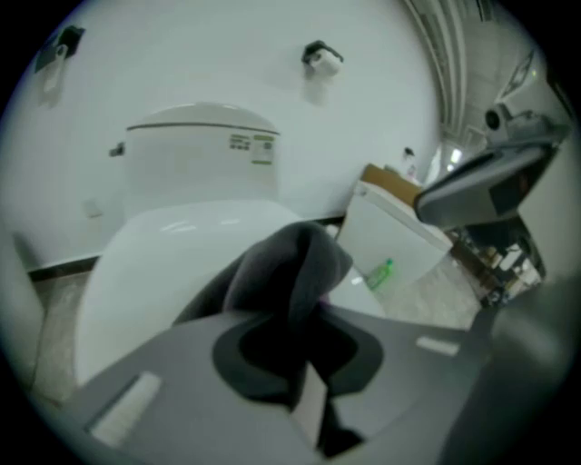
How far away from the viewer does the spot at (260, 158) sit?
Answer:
about 30.9 cm
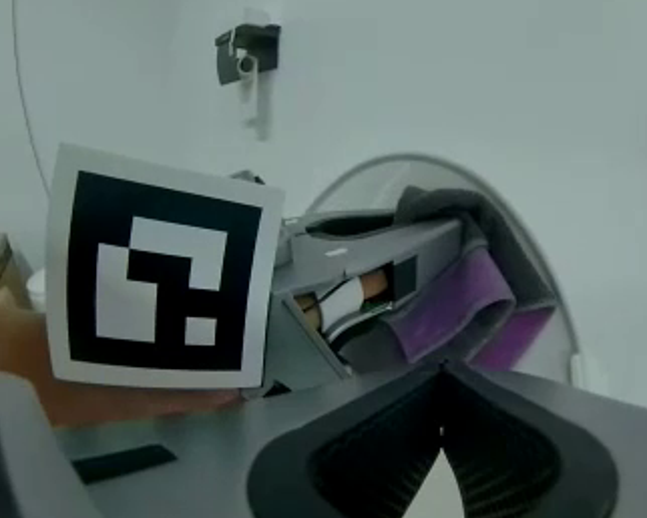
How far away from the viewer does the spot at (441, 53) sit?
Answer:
about 38.5 cm
